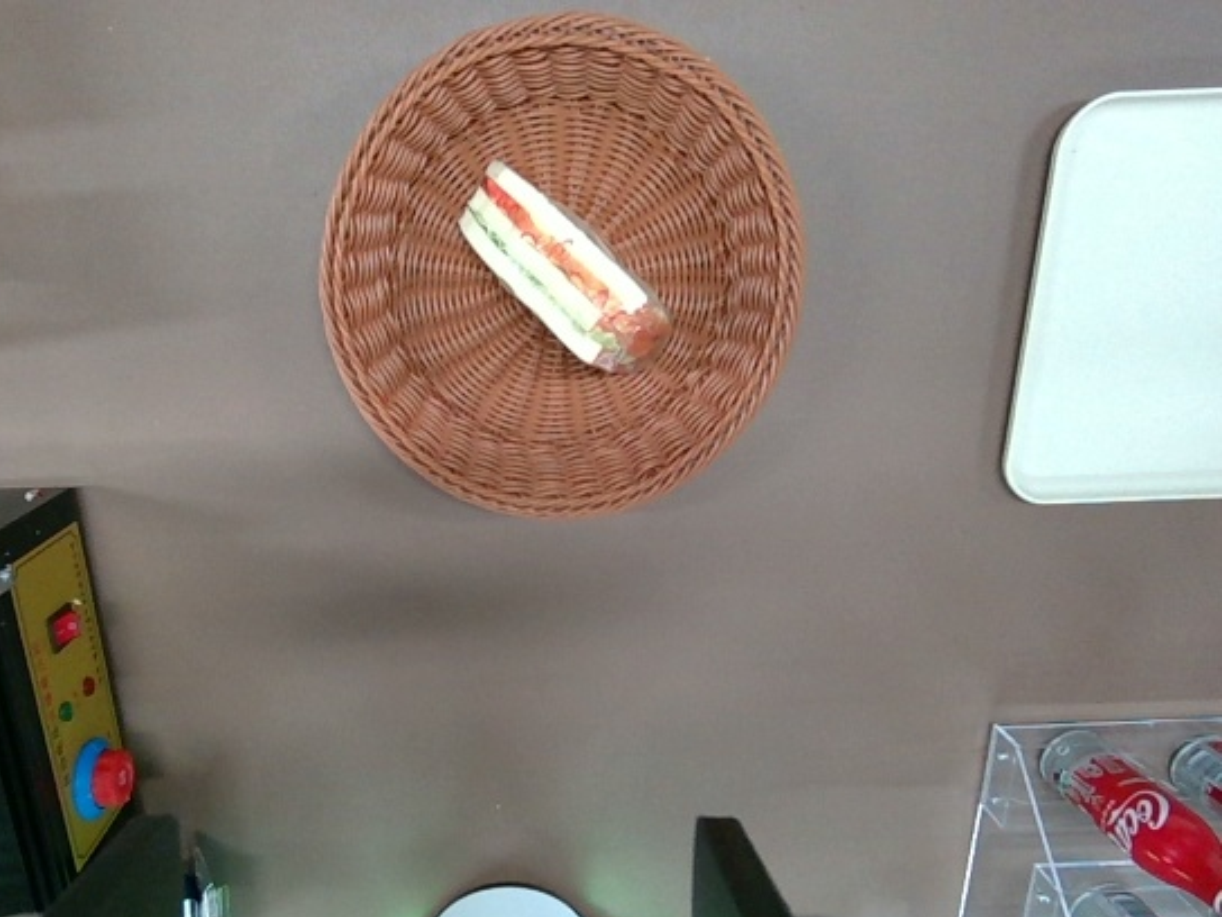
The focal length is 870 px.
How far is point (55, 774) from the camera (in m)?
0.586
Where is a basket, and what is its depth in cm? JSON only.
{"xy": [605, 111], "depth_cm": 53.3}
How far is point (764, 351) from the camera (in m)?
0.543
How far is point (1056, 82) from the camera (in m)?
0.542
